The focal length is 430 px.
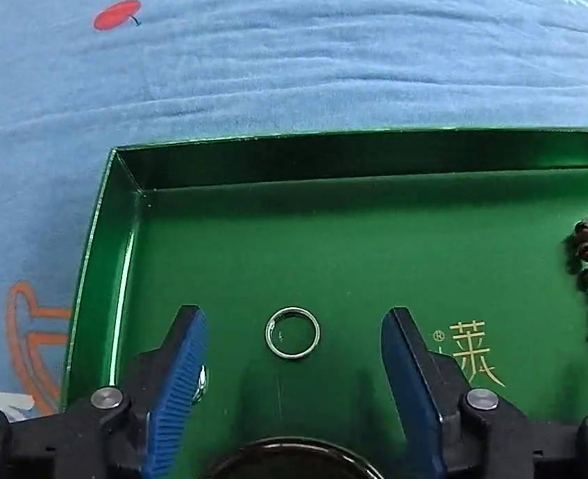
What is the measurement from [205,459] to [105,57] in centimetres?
26.7

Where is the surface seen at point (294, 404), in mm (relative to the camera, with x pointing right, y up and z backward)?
(0, -63, -155)

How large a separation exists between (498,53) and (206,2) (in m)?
0.223

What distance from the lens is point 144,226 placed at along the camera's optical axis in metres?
0.193

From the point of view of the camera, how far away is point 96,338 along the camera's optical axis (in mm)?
153

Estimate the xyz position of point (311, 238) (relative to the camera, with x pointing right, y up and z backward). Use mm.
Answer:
(8, 1, -186)

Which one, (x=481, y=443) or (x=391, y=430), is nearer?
(x=481, y=443)

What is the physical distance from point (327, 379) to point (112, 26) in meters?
0.301

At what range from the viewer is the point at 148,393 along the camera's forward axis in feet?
0.275

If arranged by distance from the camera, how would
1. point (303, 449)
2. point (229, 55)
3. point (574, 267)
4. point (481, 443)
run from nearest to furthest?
1. point (481, 443)
2. point (303, 449)
3. point (574, 267)
4. point (229, 55)

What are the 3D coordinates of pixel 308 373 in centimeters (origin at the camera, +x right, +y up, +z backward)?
(0.6, -5.2, -16.0)

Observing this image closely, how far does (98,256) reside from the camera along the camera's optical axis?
16.0cm

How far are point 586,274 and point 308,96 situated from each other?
0.177 metres

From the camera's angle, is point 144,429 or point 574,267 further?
point 574,267

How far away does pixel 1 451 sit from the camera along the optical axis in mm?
59

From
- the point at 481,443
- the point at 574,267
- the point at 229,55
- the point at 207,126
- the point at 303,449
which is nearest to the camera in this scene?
the point at 481,443

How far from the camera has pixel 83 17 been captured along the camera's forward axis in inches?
11.93

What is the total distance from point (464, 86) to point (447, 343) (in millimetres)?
161

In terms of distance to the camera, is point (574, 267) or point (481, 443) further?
point (574, 267)

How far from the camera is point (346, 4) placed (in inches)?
11.03

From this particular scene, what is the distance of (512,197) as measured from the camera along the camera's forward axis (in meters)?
0.188

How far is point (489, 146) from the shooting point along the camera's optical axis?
0.178m

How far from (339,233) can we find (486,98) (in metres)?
0.136
